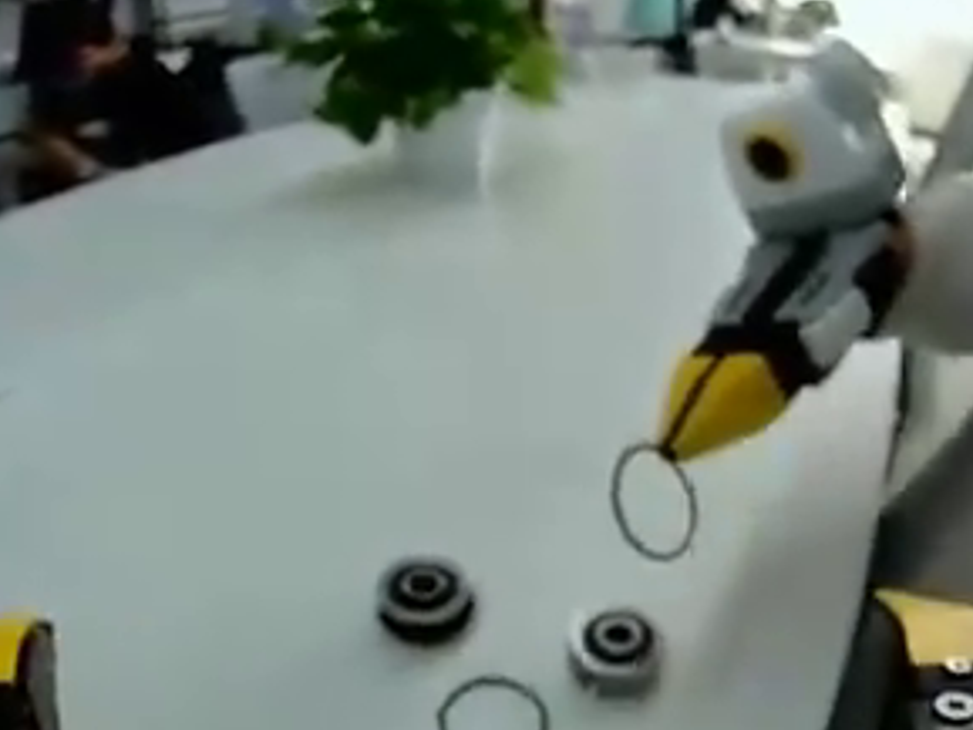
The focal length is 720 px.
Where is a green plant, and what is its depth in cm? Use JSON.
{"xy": [409, 38], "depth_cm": 83.4}
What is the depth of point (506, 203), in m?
0.869
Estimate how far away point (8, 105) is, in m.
1.941
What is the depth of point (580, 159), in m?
1.049
